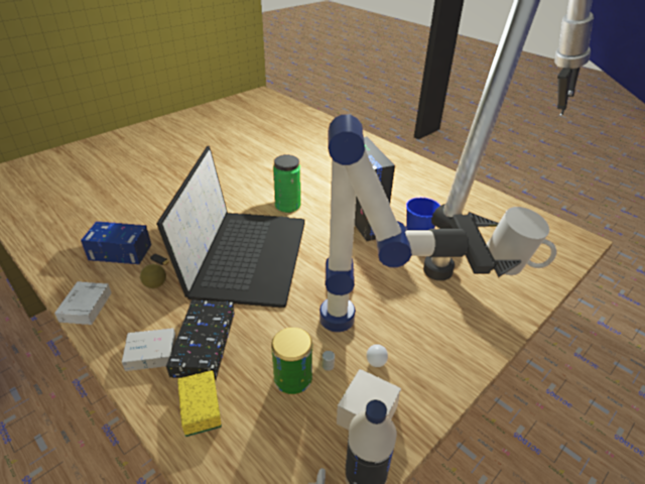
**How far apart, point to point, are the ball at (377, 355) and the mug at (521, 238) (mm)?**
Around 344 millimeters

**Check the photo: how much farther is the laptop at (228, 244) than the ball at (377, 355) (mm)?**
Around 297 millimeters

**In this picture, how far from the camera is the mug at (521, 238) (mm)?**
Around 825 millimeters

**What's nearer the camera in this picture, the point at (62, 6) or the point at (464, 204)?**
The point at (464, 204)

